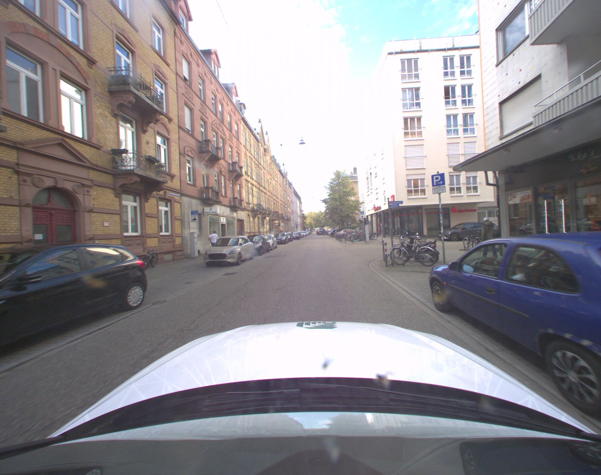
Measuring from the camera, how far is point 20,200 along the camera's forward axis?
772 centimetres

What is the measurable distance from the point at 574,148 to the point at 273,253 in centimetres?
1578

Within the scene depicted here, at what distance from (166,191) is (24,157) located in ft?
22.1

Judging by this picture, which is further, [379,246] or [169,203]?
[379,246]

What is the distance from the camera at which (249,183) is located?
31.8m

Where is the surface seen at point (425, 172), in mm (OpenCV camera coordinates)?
(11841, -6122, 22285)

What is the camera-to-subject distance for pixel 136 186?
12390mm

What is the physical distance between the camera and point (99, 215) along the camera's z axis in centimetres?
1035

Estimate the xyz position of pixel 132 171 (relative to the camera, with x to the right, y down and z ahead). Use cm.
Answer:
(-724, -283, 1089)

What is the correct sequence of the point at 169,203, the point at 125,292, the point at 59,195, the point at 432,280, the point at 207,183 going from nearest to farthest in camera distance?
the point at 432,280 < the point at 125,292 < the point at 59,195 < the point at 169,203 < the point at 207,183

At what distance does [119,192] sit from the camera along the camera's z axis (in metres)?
11.2

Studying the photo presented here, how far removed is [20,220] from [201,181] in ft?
39.1

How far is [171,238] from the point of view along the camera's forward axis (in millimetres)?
15080

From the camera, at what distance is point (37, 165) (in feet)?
26.9

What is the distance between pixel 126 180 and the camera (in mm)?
11039

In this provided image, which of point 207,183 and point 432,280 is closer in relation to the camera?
point 432,280

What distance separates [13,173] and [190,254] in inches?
370

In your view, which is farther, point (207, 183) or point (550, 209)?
point (207, 183)

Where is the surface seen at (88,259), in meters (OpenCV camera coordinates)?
(-4.63, 0.47, 5.63)

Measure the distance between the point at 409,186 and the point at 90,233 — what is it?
2274 centimetres

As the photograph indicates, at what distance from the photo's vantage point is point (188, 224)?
16.8 meters

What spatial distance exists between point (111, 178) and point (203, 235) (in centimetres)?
826

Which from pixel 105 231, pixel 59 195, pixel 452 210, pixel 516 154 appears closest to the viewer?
pixel 516 154
